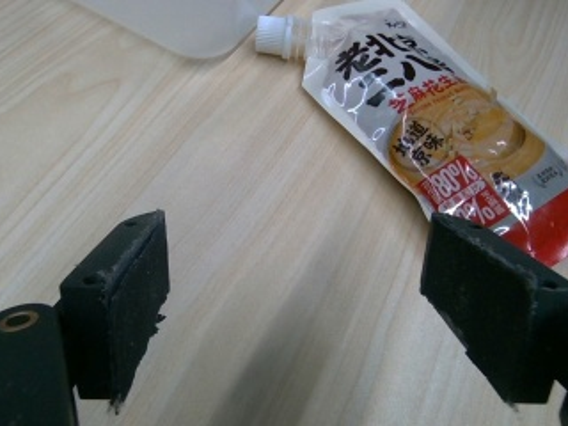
Q: Estimate depth: the spouted pouch at (457, 125).
A: 16.9 cm.
Q: Checking: how far is the spot at pixel (439, 22) from my camera right now?
A: 23.3 cm.
Q: checking depth order, the spot at pixel (455, 366) or the spot at pixel (354, 194) nearer the camera?
A: The spot at pixel (455, 366).
Q: between the spot at pixel (320, 68) and the spot at pixel (375, 245) which is further from camera
A: The spot at pixel (320, 68).
Q: Would you say the spot at pixel (194, 139) lies more than 10 cm from where the camera is? Answer yes or no.
A: Yes.
